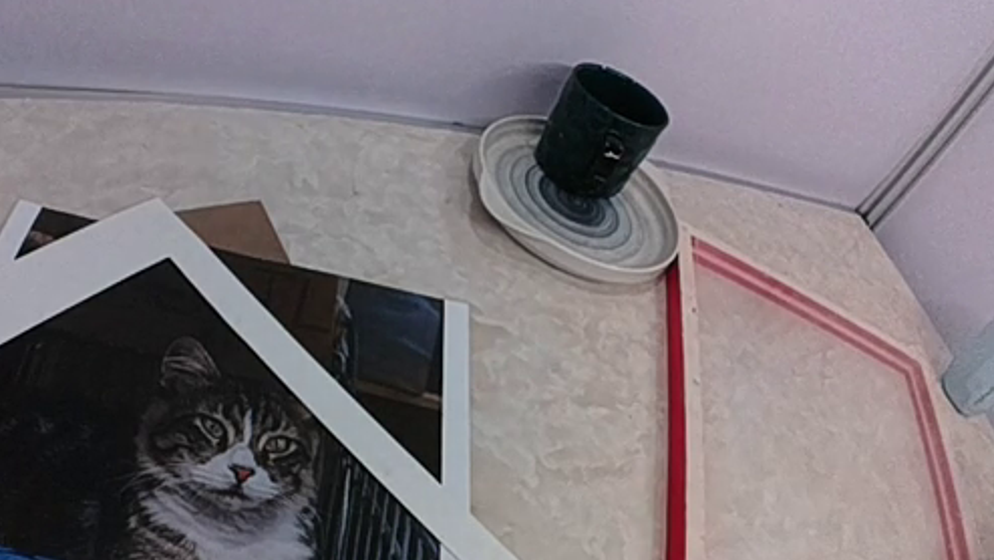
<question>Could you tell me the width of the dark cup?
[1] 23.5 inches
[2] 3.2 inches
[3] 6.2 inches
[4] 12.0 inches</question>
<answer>2</answer>
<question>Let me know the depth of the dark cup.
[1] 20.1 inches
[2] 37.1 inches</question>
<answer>1</answer>
